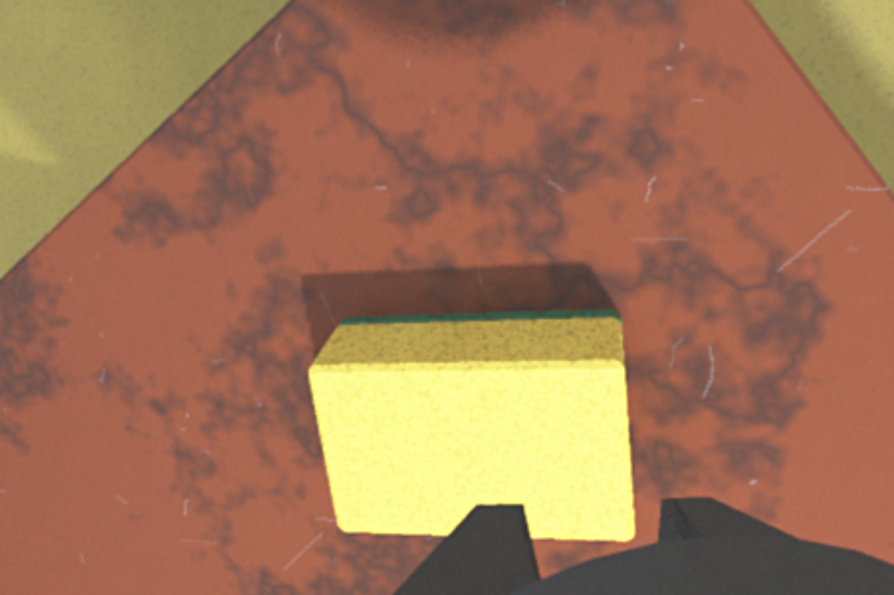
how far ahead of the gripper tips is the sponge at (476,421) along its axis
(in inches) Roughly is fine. Around 4 inches.
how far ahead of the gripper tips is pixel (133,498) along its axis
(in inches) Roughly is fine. Around 8 inches.
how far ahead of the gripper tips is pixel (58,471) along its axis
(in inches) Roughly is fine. Around 8 inches.
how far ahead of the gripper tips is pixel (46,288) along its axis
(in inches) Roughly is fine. Around 8 inches.
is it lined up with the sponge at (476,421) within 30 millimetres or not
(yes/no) No.
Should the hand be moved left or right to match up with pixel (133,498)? Left.
